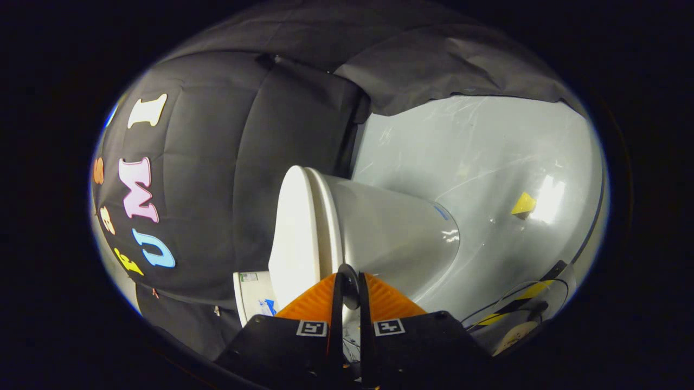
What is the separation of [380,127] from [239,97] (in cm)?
59.2

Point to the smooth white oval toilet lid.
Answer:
(290, 233)

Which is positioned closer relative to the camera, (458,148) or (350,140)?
(458,148)

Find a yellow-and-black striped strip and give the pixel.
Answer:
(534, 292)

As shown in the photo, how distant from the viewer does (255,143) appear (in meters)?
0.562

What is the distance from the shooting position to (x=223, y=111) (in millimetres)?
423

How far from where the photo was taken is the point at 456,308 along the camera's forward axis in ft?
1.109

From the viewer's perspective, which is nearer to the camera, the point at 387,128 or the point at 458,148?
the point at 458,148

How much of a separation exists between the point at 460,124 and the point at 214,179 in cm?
87.6

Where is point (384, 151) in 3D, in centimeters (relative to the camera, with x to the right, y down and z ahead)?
(12.7, -23.2, 66.9)

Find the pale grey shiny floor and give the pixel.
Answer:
(488, 162)

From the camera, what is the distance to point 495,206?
0.317 meters

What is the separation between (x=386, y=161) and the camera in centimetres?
66.0

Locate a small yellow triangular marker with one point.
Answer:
[524,205]

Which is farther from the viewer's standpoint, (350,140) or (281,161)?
(350,140)

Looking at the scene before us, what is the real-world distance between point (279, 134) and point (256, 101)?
182mm

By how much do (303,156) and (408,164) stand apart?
0.418 metres

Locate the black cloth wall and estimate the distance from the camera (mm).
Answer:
(217, 179), 549 mm

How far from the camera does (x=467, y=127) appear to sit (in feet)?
1.215

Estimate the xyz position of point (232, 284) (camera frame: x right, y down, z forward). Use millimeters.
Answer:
(-819, 642, 875)

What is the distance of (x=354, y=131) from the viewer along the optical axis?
82.4 centimetres

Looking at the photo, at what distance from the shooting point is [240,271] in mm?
852

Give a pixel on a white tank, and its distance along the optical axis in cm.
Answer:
(255, 295), 40.1 cm
